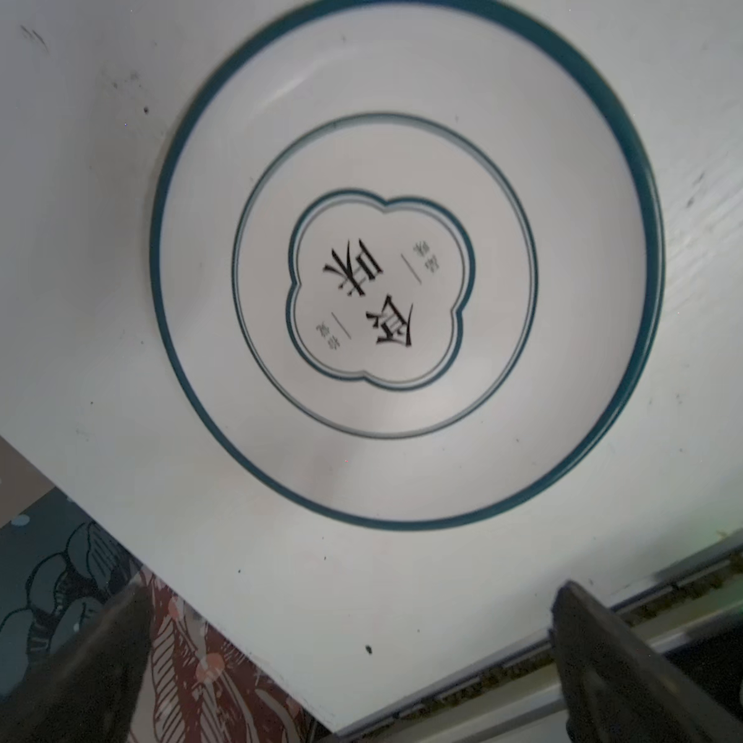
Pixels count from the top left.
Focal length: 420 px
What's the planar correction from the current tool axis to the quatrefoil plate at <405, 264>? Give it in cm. The gripper should go 2.3cm right and 4.7cm up.
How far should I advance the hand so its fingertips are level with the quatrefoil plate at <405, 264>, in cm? 9.7cm more.
